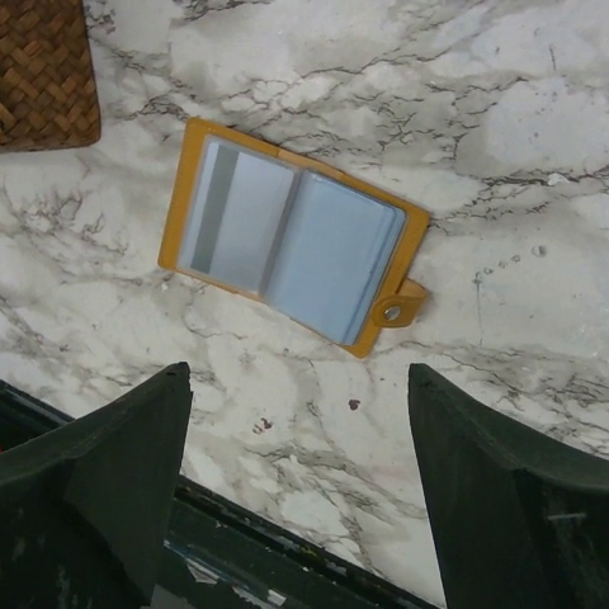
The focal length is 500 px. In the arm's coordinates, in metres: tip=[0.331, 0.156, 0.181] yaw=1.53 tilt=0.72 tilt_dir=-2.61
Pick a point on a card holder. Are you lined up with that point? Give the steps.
Card holder: at (269, 225)
Where the gripper would land if lowered vertically: (429, 268)
Error right in the picture ≈ -0.099 m
Error up in the picture ≈ 0.023 m
Picture right, in the arm's axes = (cos(yaw), sin(yaw)) = (cos(1.53), sin(1.53)) = (0.041, 0.999)
Picture up, in the arm's axes = (-sin(yaw), cos(yaw)) = (-0.999, 0.041)
Move = error right × picture right + error up × picture up = -0.099 × (0.041, 0.999) + 0.023 × (-0.999, 0.041) = (-0.027, -0.098) m
New position = tip + move = (0.331, 0.156) + (-0.027, -0.098) = (0.304, 0.058) m
Length of the move = √((-0.027)² + (-0.098)²) = 0.102 m
Lined up (within 0.02 m)? 0.102 ≥ 0.02, so no
